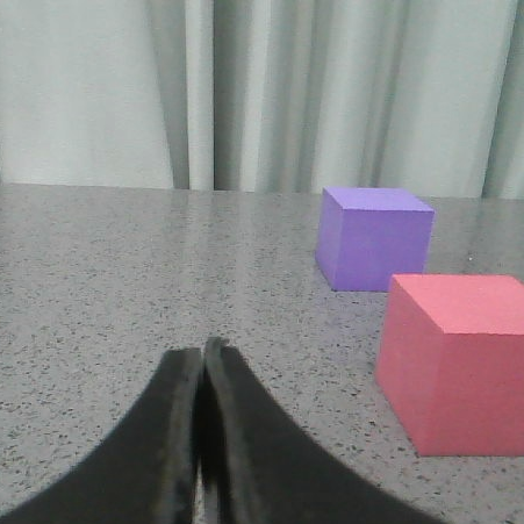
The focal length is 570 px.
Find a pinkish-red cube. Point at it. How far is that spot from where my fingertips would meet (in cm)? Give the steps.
Where the fingertips would meet: pixel (197, 417), depth ≈ 11.6 cm
Pinkish-red cube: pixel (473, 365), depth ≈ 22.8 cm
Ahead = object depth - fingertip depth = 22.8 - 11.6 = 11.2 cm
Right of the fingertips ≈ 10.9 cm
Down from the fingertips ≈ 1.1 cm
Straight-line distance = sqrt(ahead^2 + right^2 + down^2) = sqrt(11.2^2 + 10.9^2 + 1.1^2) = 15.7 cm
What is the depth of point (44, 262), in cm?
43.5
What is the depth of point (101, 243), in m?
0.477
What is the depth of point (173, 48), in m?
0.616
